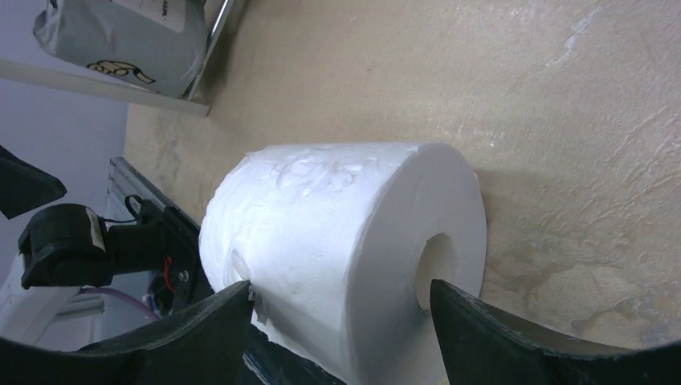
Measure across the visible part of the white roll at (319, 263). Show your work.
Real size ≈ 14.4 cm
Edge pixels: (202, 263), (483, 263)
Size in pixels = 483 - 202 = 281 px
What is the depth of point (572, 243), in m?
0.16
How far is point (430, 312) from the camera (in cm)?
14.5
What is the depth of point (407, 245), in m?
0.13
